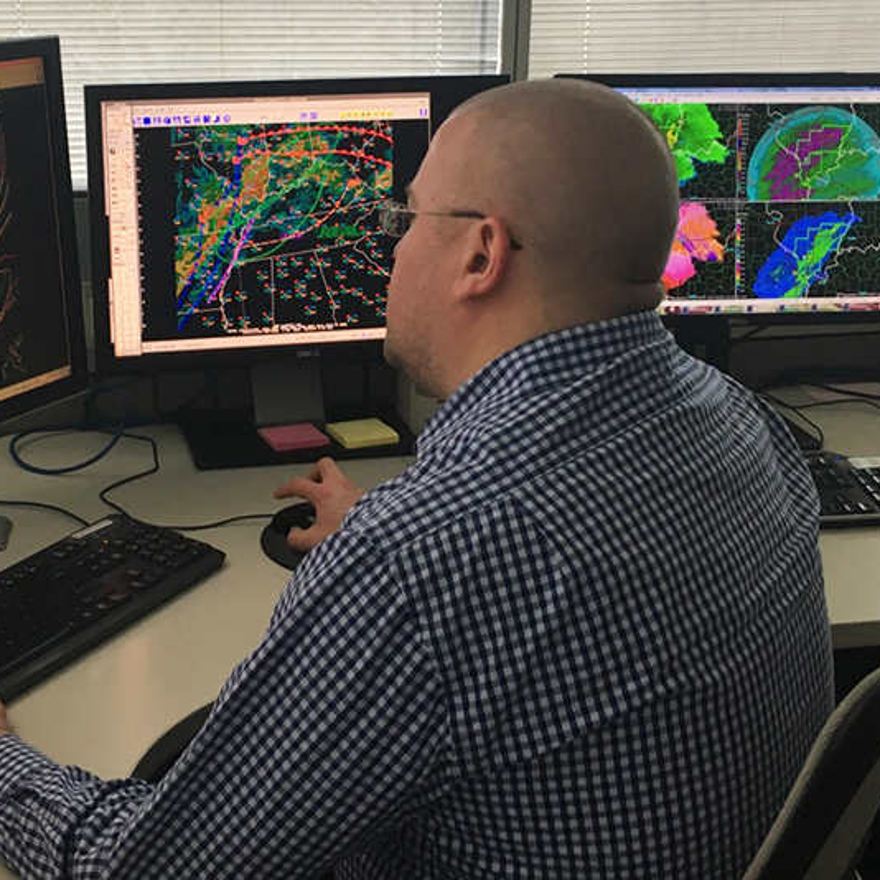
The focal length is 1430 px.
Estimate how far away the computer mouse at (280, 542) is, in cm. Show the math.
Edges: (307, 502), (276, 564)
Actual span ≈ 8.2 cm
Span in the image = sqrt((307 - 276)^2 + (564 - 502)^2) = 69 px
Depth = focal length * actual span / span in the image = 1430 * 8.2 / 69 = 169.9 cm
